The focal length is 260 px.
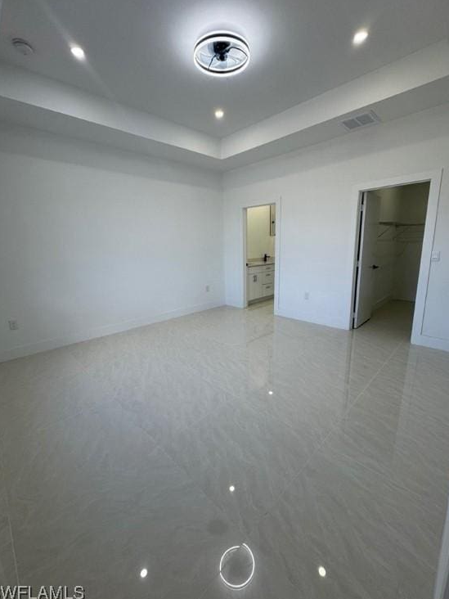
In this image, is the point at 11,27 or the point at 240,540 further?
the point at 11,27

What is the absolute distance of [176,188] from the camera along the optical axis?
4.43 metres

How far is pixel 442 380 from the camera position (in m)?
2.57

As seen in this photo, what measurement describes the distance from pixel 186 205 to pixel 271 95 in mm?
2175

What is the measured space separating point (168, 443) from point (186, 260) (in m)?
3.46

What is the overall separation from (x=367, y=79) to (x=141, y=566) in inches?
165

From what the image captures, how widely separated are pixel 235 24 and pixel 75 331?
379cm

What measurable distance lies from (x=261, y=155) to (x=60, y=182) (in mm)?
2978

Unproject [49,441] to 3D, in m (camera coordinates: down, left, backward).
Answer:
(1.01, 1.25, -1.83)

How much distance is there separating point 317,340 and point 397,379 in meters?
1.14

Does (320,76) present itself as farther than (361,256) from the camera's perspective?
No

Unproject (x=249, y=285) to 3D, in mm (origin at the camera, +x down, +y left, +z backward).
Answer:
(-311, -519, -5531)

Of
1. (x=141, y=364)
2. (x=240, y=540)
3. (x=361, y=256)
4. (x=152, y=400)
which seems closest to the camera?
(x=240, y=540)

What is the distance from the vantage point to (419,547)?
3.97 ft

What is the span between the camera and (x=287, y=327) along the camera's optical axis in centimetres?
418

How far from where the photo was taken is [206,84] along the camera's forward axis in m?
2.74

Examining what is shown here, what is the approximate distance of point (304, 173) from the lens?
4.04 metres

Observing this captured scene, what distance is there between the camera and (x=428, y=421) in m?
2.02

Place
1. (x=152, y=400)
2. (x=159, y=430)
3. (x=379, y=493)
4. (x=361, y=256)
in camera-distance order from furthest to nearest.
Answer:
(x=361, y=256) > (x=152, y=400) > (x=159, y=430) > (x=379, y=493)

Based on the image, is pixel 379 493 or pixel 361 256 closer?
pixel 379 493

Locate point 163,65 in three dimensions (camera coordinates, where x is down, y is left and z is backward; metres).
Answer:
(-2.22, 0.58, -2.41)

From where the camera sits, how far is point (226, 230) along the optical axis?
5327mm

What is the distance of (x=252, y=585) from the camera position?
1087 mm
